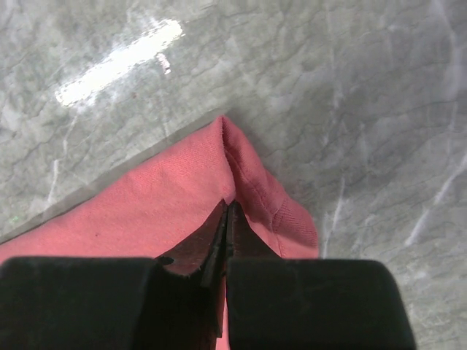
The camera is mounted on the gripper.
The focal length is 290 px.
1. How far apart are the fingertips and the pink cloth at pixel (160, 197)? Say it as you would aloud.
Four centimetres
